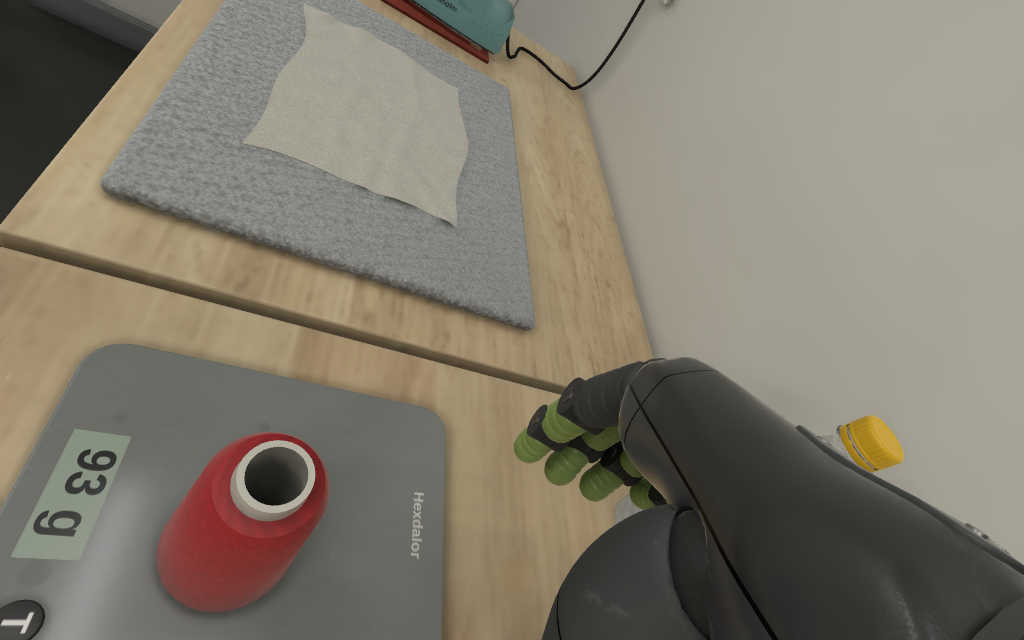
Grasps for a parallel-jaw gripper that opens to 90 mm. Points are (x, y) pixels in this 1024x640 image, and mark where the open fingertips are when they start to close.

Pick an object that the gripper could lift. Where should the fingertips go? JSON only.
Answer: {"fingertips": [[168, 470], [329, 548]]}

